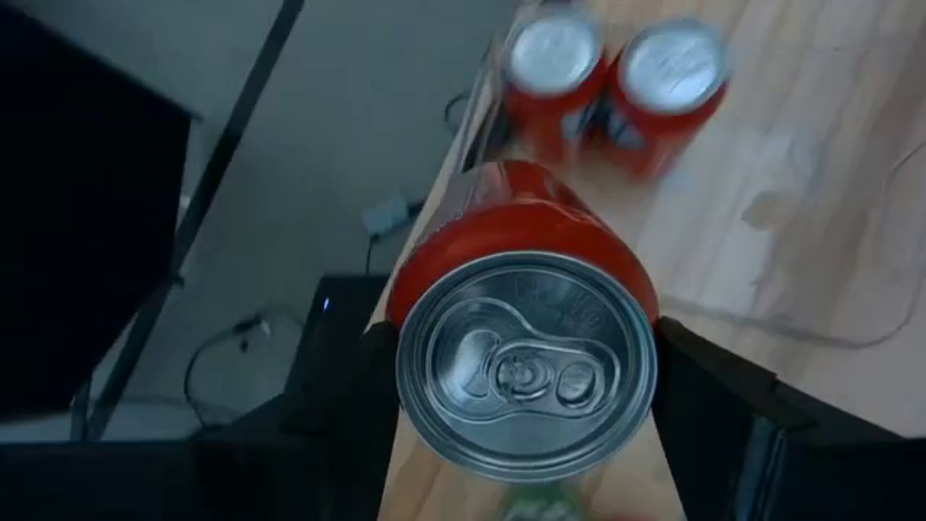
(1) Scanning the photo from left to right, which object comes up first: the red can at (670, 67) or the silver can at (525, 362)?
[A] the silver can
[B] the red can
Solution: A
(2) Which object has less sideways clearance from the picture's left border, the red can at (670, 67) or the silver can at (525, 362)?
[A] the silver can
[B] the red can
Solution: A
